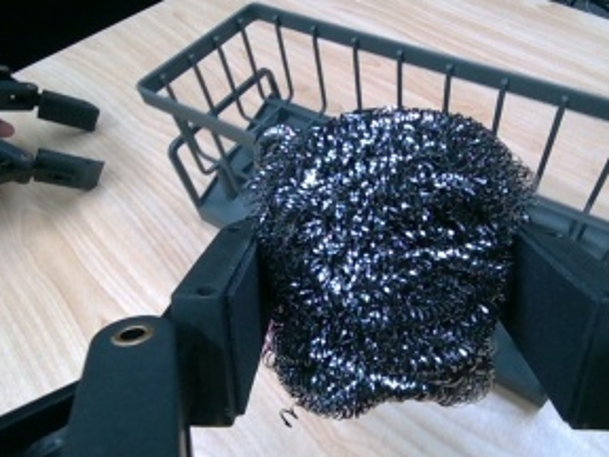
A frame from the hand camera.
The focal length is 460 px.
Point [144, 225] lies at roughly 32 cm from the camera.
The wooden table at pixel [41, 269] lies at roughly 31 cm from the camera.
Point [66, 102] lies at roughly 38 cm from the camera.
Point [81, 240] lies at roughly 32 cm from the camera.
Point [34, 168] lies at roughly 32 cm from the camera.
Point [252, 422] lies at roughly 22 cm from the camera.
